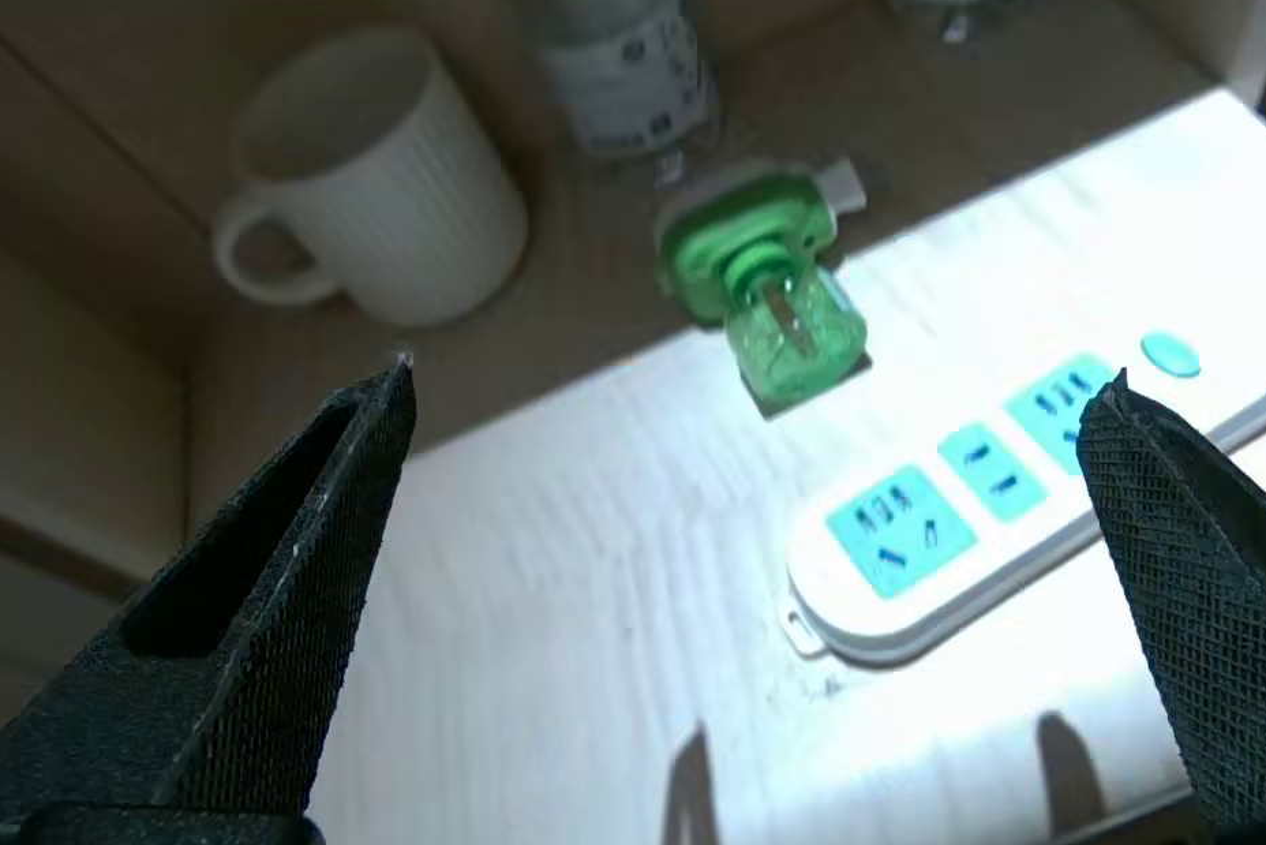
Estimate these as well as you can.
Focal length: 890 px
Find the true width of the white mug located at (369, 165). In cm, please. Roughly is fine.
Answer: Approximately 12 centimetres.
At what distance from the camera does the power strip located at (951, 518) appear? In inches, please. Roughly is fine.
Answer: Approximately 10 inches.
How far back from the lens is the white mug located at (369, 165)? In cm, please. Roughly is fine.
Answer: Approximately 33 centimetres.
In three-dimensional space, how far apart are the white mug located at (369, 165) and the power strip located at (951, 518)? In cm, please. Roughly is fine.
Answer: Approximately 24 centimetres.
